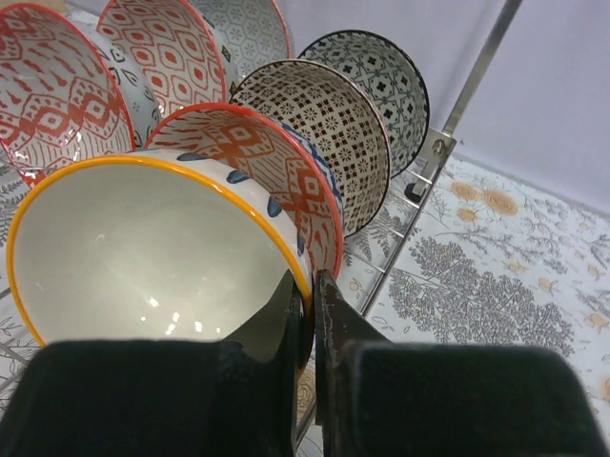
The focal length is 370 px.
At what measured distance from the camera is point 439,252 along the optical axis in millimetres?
330

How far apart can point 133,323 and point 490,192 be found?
1.250 feet

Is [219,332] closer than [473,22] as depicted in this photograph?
Yes

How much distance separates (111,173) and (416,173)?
1.093 feet

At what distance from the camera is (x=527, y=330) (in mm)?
291

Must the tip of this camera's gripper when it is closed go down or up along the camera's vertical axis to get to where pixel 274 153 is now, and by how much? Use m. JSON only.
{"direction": "up", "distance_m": 0.059}

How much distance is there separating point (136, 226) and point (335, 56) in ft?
0.739

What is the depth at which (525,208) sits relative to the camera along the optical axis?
1.325ft

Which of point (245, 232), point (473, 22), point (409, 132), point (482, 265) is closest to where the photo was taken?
point (245, 232)

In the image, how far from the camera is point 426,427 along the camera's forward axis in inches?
1.18

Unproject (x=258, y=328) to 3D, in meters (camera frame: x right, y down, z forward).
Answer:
(-0.012, 0.023, 0.089)

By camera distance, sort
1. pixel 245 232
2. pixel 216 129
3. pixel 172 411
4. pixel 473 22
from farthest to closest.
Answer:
pixel 473 22 > pixel 216 129 > pixel 245 232 > pixel 172 411

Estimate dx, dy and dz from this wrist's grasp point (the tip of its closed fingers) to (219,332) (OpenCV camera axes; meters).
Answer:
(-0.039, 0.026, 0.018)

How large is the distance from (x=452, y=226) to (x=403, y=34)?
0.725 feet

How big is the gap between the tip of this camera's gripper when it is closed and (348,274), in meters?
0.147

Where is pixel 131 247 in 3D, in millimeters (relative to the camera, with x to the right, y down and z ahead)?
(-76, 6, 158)

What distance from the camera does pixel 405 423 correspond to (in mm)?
30

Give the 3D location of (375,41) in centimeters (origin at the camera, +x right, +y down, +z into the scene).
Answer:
(5.1, -14.7, 28.3)

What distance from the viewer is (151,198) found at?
145 mm

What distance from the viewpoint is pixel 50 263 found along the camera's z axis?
0.142m

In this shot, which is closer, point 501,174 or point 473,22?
point 473,22

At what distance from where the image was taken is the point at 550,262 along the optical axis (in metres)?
0.352

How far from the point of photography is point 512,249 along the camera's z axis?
1.155 ft

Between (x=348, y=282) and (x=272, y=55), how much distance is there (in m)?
0.213

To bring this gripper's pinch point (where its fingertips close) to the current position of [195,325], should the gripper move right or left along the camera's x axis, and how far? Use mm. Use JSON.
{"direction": "left", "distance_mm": 50}

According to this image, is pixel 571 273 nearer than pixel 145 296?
No

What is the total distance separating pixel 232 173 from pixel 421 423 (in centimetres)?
10.4
